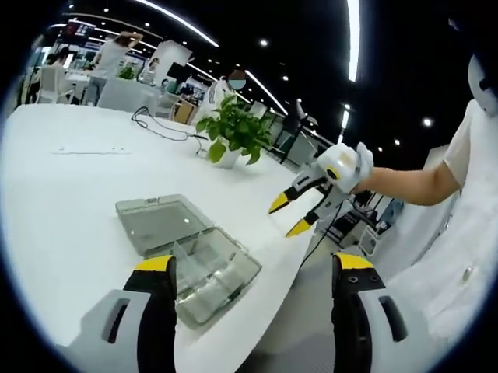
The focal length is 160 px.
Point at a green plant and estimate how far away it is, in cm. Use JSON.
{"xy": [246, 132], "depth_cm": 65.9}
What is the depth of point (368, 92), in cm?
245.9
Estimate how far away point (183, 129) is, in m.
1.02
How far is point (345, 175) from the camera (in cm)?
21.4
